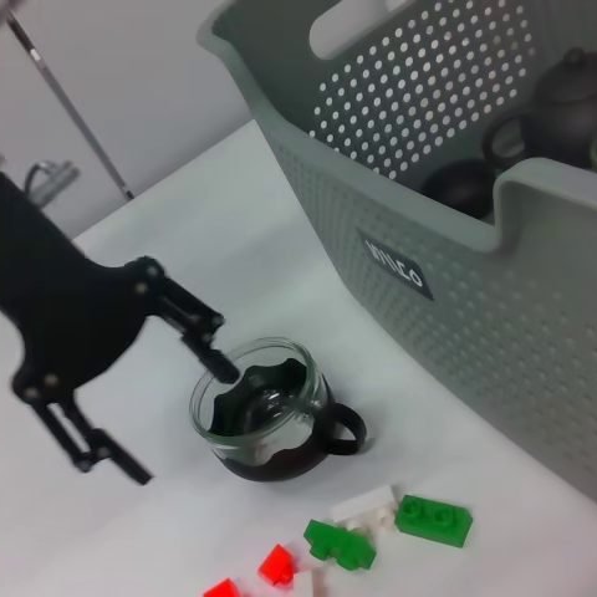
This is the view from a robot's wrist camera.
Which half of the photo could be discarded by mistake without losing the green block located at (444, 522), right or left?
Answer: left
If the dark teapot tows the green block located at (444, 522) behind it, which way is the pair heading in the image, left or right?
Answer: right
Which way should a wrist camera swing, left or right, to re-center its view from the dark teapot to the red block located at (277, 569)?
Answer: left
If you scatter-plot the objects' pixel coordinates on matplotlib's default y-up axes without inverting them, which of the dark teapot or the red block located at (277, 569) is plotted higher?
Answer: the red block
